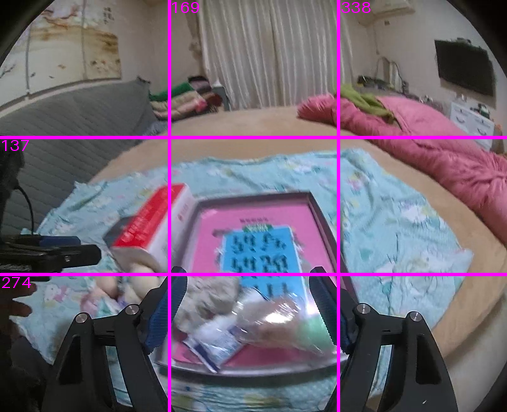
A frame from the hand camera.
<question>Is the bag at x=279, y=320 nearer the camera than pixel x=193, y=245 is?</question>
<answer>yep</answer>
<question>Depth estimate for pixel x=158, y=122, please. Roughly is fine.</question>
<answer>roughly 151 centimetres</answer>
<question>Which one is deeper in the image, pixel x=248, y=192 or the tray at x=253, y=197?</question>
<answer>pixel x=248, y=192</answer>
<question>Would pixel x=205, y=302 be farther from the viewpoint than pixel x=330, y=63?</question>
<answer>nope</answer>
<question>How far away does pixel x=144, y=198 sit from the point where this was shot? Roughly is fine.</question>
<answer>roughly 51 centimetres</answer>
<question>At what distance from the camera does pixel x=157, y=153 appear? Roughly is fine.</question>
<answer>roughly 83 centimetres</answer>
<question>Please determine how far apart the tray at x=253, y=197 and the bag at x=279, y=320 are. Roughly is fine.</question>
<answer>roughly 26 centimetres</answer>
